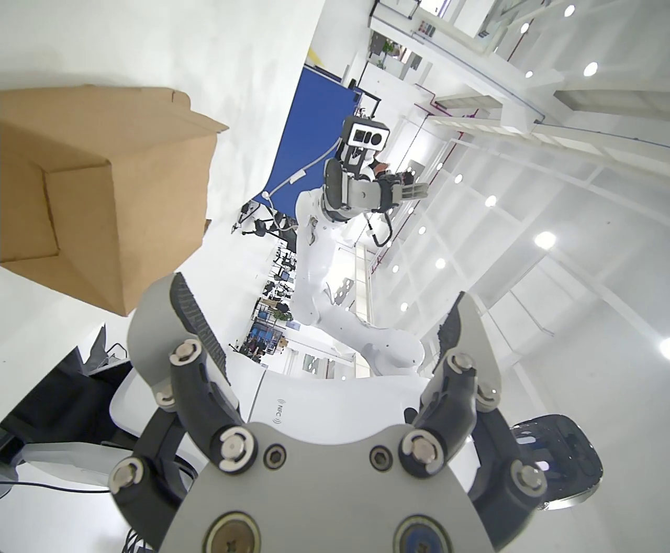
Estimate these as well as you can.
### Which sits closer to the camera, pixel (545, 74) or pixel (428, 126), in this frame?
Pixel (545, 74).

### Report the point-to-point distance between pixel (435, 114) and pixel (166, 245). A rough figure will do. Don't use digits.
Eight hundred nineteen centimetres.

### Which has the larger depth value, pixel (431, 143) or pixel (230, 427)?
Pixel (431, 143).

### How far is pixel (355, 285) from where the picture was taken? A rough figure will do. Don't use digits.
Seven hundred eighty-three centimetres.

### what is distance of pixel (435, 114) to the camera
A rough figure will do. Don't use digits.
Six hundred thirty-eight centimetres.

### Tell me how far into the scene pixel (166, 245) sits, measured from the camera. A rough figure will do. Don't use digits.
Fourteen centimetres.

